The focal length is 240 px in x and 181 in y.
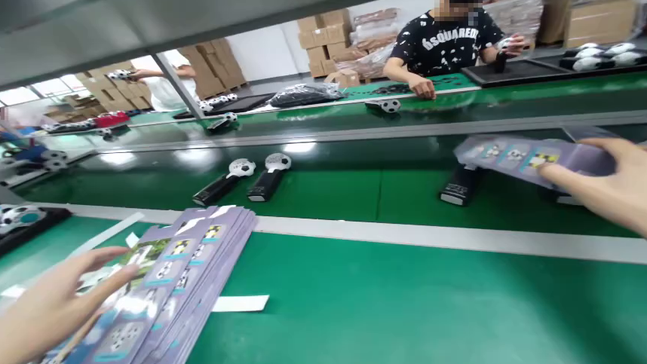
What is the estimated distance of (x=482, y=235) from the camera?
32.5 cm

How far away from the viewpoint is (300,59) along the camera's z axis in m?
5.275

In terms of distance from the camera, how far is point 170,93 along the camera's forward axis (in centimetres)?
167.7

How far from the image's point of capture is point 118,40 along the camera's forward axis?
1.051m

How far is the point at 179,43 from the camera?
0.962 metres

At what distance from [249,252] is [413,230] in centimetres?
25.8

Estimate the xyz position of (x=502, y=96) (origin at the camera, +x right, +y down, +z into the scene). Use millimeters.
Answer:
(873, -548, 1048)

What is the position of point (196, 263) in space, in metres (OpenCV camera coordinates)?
(-0.185, 0.153, 0.382)

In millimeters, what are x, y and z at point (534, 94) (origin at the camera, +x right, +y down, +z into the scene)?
(919, -498, 928)

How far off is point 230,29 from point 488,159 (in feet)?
4.010

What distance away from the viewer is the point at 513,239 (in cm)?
31.4

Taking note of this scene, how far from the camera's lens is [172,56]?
4.823ft

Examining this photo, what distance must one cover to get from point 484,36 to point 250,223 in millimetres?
1538

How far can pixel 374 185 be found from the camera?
1.584 feet

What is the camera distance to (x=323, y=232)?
39.6cm

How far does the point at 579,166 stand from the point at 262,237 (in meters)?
0.429

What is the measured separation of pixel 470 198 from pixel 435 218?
0.259 ft
